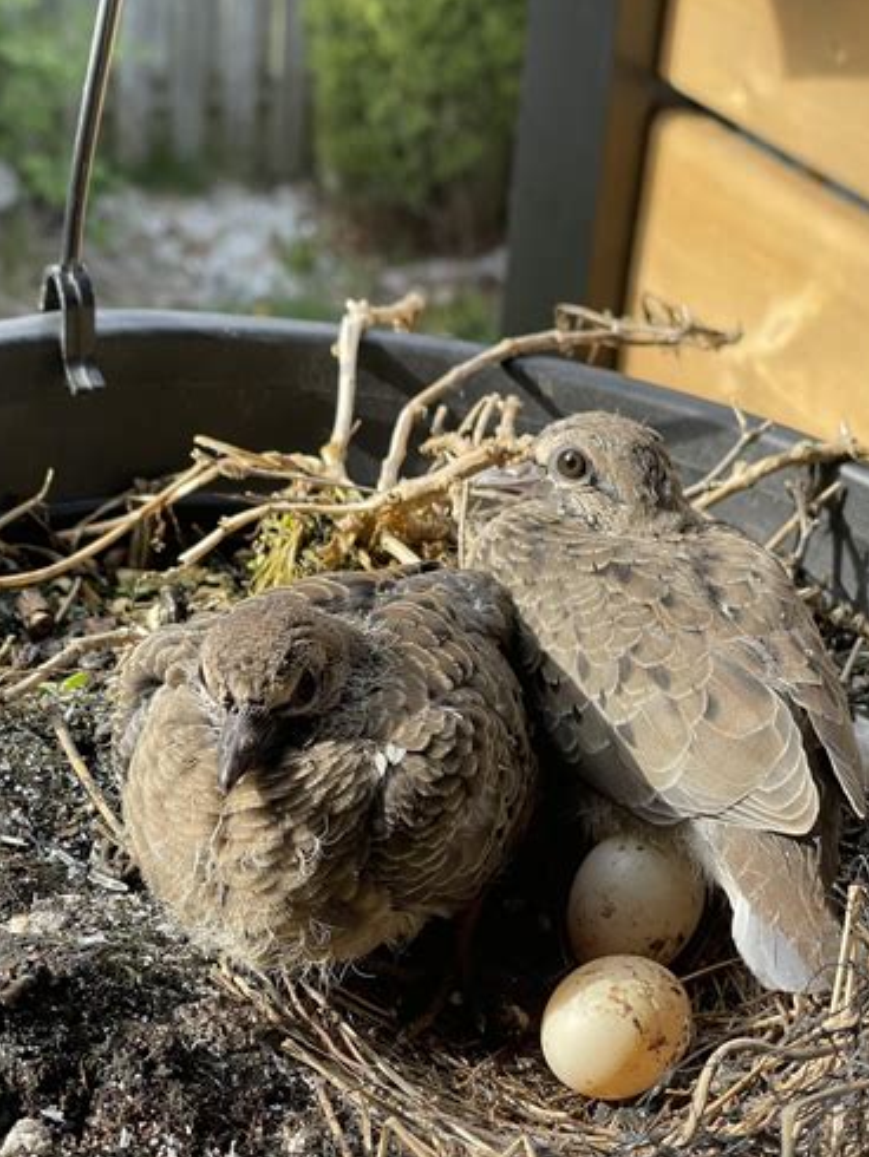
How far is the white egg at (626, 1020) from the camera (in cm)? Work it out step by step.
Edge pixels: (539, 1029), (694, 1029)
Physical size ≈ 2.7 cm
Apparent size = 694 - 539 = 155 px
Focal length ≈ 1420 px
Depth = focal length × physical size / apparent size = 1420 × 2.7 / 155 = 24.7 cm
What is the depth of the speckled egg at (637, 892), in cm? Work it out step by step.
Edge pixels: (568, 898), (706, 898)
Physical size ≈ 2.6 cm
Apparent size = 706 - 568 = 138 px
Depth = focal length × physical size / apparent size = 1420 × 2.6 / 138 = 26.8 cm
